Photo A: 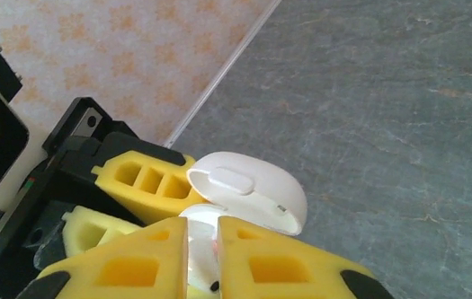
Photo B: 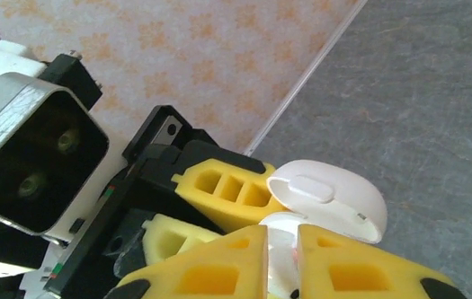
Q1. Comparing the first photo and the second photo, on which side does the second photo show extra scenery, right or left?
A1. Left

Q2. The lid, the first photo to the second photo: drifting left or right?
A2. Right

